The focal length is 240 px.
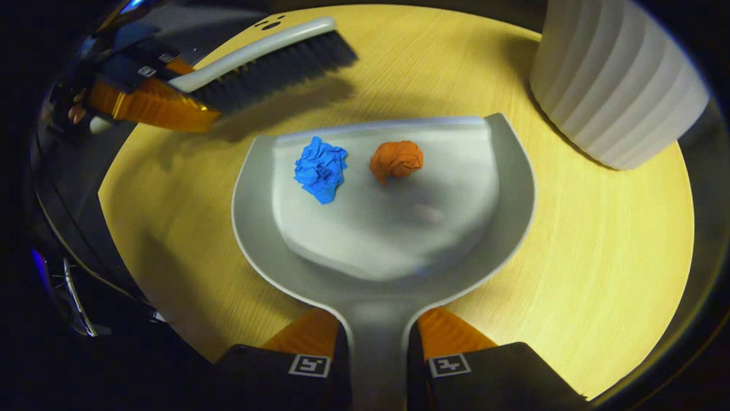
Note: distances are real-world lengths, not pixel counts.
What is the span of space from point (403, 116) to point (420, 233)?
0.377ft

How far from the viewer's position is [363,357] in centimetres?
8.6

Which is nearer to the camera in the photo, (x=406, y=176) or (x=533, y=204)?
(x=533, y=204)

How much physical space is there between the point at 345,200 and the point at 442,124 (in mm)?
93

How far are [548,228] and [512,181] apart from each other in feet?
0.172

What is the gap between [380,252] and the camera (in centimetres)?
15.1

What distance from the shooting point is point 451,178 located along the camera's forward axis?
5.94 inches

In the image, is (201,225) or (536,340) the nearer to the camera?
(536,340)

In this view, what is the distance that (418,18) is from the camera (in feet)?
0.875

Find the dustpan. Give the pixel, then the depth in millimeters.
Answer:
[383,232], 154 millimeters

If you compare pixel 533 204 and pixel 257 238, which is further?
pixel 257 238

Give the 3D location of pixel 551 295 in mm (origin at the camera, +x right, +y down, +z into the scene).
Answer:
(127, 74, 114)

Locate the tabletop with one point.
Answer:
(605, 240)

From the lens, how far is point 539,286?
120mm

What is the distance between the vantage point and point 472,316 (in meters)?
0.125

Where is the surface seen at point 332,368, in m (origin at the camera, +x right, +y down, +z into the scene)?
(-0.013, 0.067, 0.065)

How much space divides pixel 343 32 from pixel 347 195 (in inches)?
12.71

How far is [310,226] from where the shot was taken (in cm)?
16.5

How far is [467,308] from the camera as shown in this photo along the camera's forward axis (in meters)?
0.128
